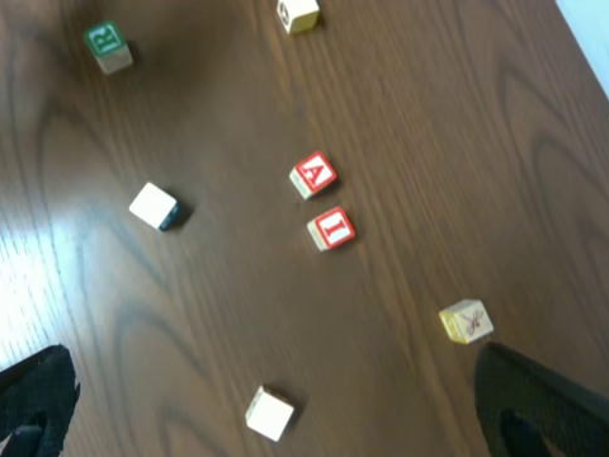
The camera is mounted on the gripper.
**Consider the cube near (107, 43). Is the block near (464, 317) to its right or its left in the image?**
Right

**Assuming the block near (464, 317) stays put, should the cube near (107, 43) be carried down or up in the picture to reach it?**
Down

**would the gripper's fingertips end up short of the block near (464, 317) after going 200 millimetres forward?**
Yes

